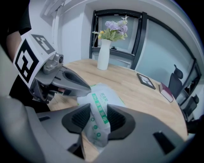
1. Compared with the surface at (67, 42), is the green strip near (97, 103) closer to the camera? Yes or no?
yes
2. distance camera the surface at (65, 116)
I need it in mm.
51 millimetres from the camera.
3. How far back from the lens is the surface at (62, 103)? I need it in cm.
That's 13.5 centimetres.
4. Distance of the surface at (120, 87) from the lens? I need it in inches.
The depth is 9.8 inches.
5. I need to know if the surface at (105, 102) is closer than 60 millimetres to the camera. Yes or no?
no
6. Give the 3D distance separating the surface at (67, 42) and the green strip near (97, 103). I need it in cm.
Around 124.4 centimetres.
